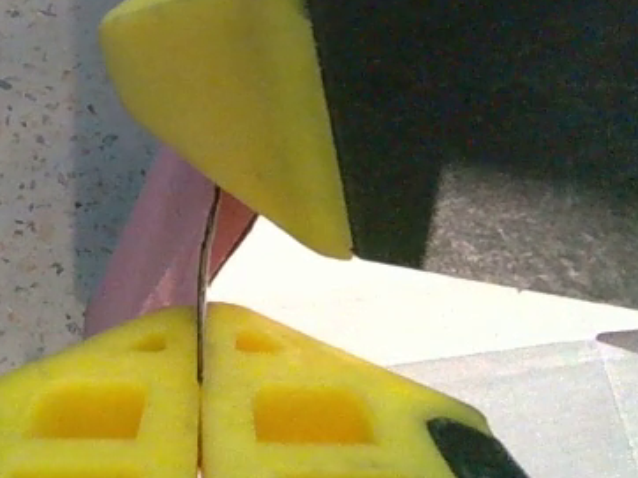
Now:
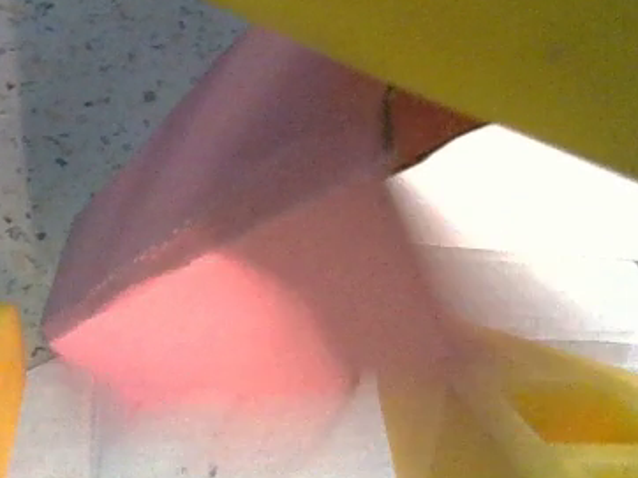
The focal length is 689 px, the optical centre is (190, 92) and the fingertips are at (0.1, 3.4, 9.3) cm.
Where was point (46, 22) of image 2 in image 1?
[111, 151]
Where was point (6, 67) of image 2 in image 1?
[75, 189]
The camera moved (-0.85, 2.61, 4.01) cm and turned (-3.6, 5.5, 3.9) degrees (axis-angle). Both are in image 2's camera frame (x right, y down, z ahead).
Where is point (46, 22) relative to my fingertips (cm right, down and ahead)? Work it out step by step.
In image 1: (111, 151)
Lens distortion: small
Without the rotation = (111, 151) rotated by (3.6, -5.5, -3.9) degrees = (46, 116)
Parallax in y = 116 − 22 = 94 px
Pixels from centre = 116 − 92 = 24 px
Depth = (focal length × move down − pixels from centre × move ahead) / parallax = (689 × 2.61 − 24 × 4.01) / 94 = (1798.29 − 96.24) / 94 = 1702.05 / 94 = 18.1 cm
Right of the camera = (x − centre x) × depth / focal length = (46 − 190) × 18.1 / 689 = -3.8 cm
Down from the camera = (y − centre y) × depth / focal length = (22 − 92) × 18.1 / 689 = -1.8 cm
From the fingertips = (right, down, depth) − fingertips = (-3.8, -1.8, 18.1) − (0.1, 3.4, 9.3) = (-3.9, -5.2, 8.8) cm
Between the fingers? no
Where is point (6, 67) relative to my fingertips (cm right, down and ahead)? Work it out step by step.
In image 1: (75, 189)
Lens distortion: small
Without the rotation = (75, 189) rotated by (3.6, -5.5, -3.9) degrees = (12, 157)
Parallax in y = 157 − 67 = 90 px
Pixels from centre = 157 − 92 = 65 px
Depth = (focal length × move down − pixels from centre × move ahead) / parallax = (689 × 2.61 − 65 × 4.01) / 90 = (1798.29 − 260.65) / 90 = 1537.64 / 90 = 17.1 cm
Right of the camera = (x − centre x) × depth / focal length = (6 − 190) × 17.1 / 689 = -4.6 cm
Down from the camera = (y − centre y) × depth / focal length = (67 − 92) × 17.1 / 689 = -0.6 cm
From the fingertips = (right, down, depth) − fingertips = (-4.6, -0.6, 17.1) − (0.1, 3.4, 9.3) = (-4.7, -4.0, 7.8) cm
Between the fingers? no
